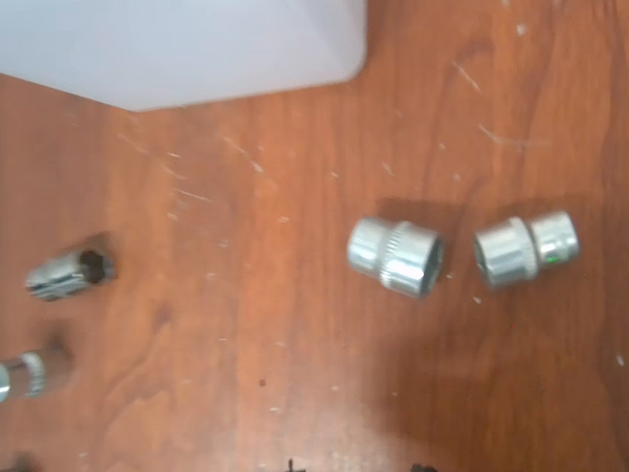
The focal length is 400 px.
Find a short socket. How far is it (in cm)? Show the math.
Position in the image: (394, 252)
Edges: (384, 285), (406, 221)
Size in the image = √((406 − 384)² + (285 − 221)²) = 68 px
Real size ≈ 1.7 cm
Distance from the camera = focal length × real size ÷ size in the image = 400 × 1.7 ÷ 68 = 10.0 cm
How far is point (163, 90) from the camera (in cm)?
12.7
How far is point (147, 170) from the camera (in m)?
0.15
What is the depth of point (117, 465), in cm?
15.5
